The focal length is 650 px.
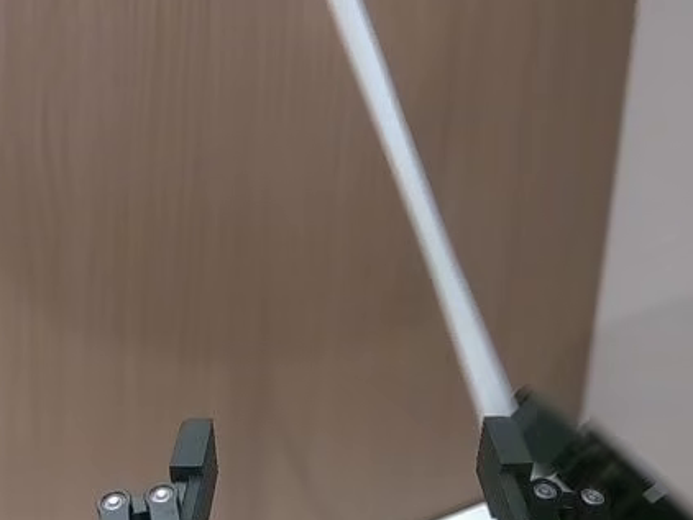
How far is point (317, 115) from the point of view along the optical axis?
1.294 ft

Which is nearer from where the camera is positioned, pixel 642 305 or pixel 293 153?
pixel 293 153

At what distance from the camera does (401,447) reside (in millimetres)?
503

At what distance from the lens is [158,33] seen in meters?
0.33

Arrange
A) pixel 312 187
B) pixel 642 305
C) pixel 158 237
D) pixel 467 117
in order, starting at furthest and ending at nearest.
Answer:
1. pixel 642 305
2. pixel 467 117
3. pixel 312 187
4. pixel 158 237

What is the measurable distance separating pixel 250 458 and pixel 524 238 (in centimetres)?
29.6

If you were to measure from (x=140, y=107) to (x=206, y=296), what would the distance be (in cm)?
10.9

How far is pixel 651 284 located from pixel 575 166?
127 mm

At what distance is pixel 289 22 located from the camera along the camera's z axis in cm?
37.0

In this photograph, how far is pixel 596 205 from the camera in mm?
613

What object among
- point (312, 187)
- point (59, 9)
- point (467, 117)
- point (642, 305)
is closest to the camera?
point (59, 9)

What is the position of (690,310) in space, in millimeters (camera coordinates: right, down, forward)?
(296, 44, 562)

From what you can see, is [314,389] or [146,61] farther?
[314,389]

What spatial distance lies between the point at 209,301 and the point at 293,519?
7.13 inches

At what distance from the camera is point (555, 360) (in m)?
0.63

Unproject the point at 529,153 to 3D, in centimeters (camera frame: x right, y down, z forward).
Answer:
(14.8, -8.6, 53.5)

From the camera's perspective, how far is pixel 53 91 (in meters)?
0.30

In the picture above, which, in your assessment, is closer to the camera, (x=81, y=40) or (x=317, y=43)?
(x=81, y=40)

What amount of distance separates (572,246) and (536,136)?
0.12 metres

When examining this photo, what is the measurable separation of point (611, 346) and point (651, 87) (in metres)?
0.24

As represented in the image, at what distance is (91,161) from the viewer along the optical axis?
31.6 cm

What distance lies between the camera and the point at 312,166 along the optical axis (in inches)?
15.72

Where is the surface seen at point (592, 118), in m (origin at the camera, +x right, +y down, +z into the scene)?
(0.214, -0.122, 0.579)
